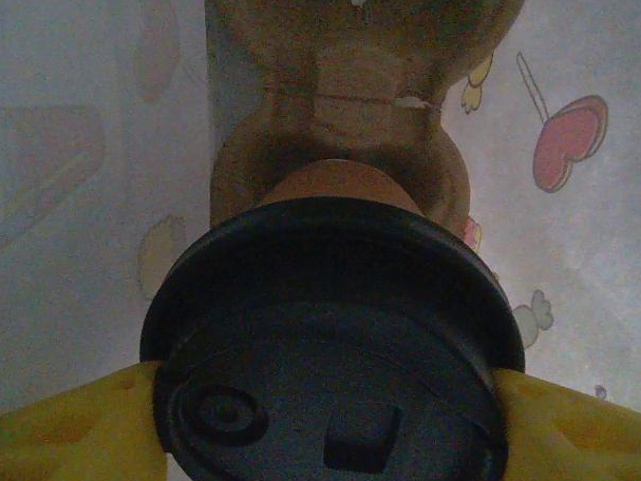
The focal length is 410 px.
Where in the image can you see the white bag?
(80, 147)

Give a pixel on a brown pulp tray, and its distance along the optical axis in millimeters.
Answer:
(343, 106), 160 millimeters

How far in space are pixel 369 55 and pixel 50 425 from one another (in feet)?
0.47

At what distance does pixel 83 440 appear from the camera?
63 millimetres

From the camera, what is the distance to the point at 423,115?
167 mm

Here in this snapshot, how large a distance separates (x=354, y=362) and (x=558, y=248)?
0.09 m

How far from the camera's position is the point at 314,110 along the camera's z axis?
6.33 inches

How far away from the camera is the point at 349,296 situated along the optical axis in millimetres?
68

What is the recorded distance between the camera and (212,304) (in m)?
0.07

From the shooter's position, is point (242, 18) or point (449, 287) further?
point (242, 18)

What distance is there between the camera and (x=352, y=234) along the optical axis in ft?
0.25

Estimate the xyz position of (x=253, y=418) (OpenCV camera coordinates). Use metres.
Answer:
(-0.013, 0.034, 0.078)

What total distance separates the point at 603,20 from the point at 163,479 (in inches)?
6.34

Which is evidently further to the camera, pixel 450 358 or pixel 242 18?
pixel 242 18

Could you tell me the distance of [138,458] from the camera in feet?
0.25

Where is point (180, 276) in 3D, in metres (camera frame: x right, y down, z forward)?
(-0.028, 0.007, 0.082)

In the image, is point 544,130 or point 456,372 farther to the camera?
point 544,130

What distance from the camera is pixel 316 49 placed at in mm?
152
